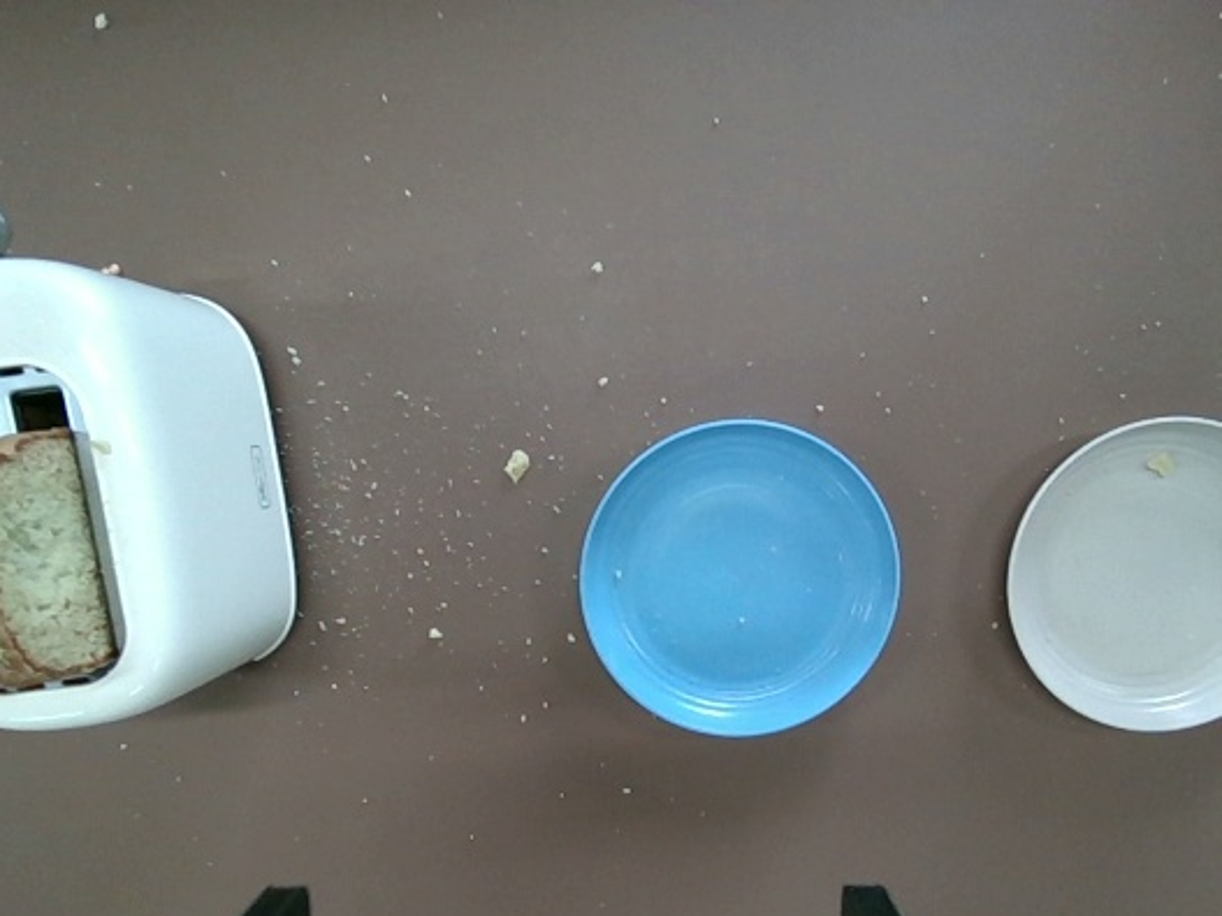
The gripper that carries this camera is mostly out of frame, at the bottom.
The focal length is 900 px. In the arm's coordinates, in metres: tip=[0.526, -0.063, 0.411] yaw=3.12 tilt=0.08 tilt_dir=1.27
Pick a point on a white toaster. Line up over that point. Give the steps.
White toaster: pixel (8, 346)
Spot straight below the gripper: (633, 560)
Error right in the image ≈ -0.279 m
Error up in the image ≈ 0.127 m
Image right, in the arm's axes = (cos(yaw), sin(yaw)) = (cos(3.12), sin(3.12)) = (-1.000, 0.022)
Image up, in the arm's axes = (-sin(yaw), cos(yaw)) = (-0.022, -1.000)
Move = error right × image right + error up × image up = -0.279 × (-1.000, 0.022) + 0.127 × (-0.022, -1.000) = (0.276, -0.133) m
New position = tip + move = (0.526, -0.063) + (0.276, -0.133) = (0.802, -0.196) m
Distance to move = √(0.276² + (-0.133)²) = 0.306 m
Lined up before the move (within 0.02 m)? 0.306 ≥ 0.02, so no
